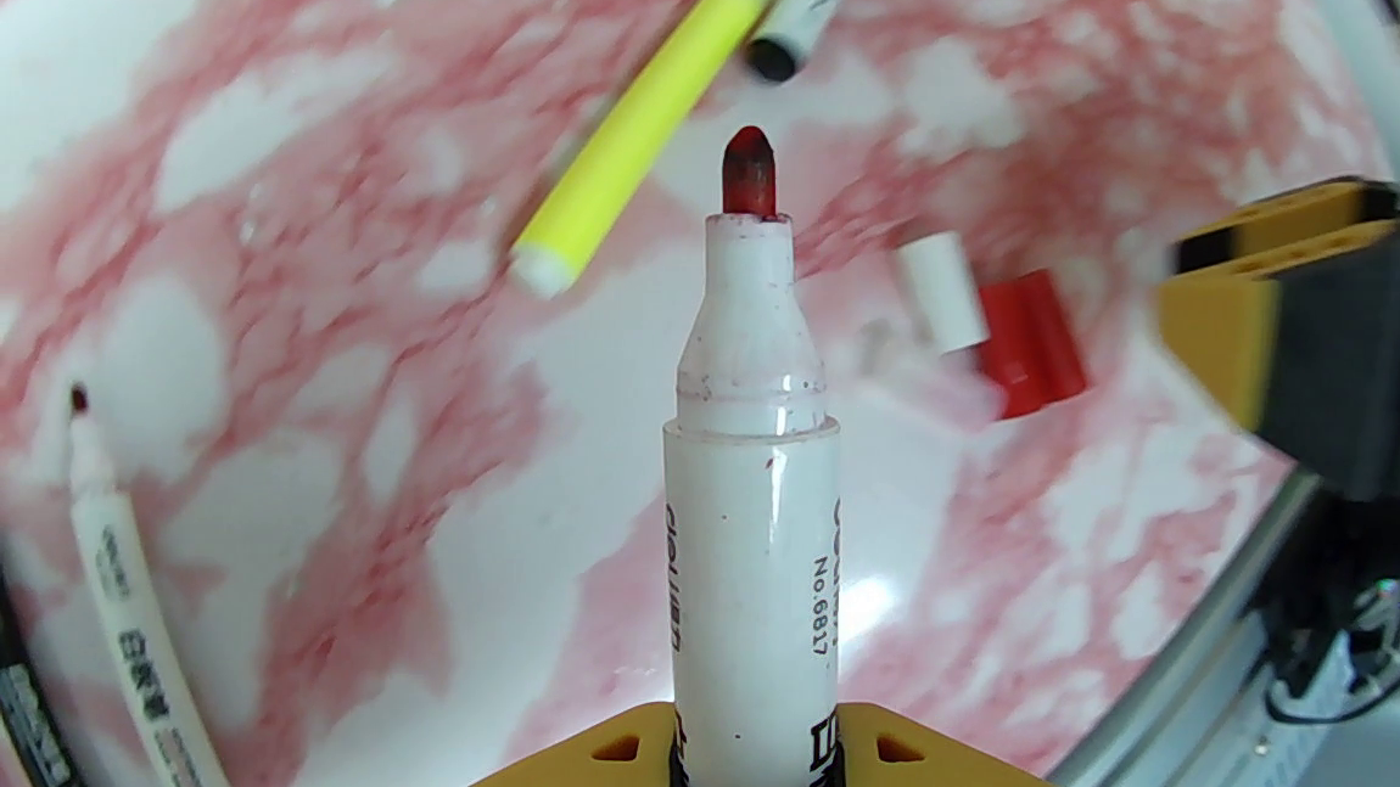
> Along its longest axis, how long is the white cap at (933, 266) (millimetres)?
I make the white cap at (933, 266) about 31 mm.
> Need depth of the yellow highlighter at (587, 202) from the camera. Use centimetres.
Roughly 17.8 cm from the viewpoint.
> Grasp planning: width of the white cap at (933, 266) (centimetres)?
Roughly 1.8 cm.
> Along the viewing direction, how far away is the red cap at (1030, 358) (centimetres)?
It's 22.2 cm away.
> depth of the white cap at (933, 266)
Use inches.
Its depth is about 8.5 in.
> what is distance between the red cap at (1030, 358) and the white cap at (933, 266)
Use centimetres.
Roughly 3.9 cm.
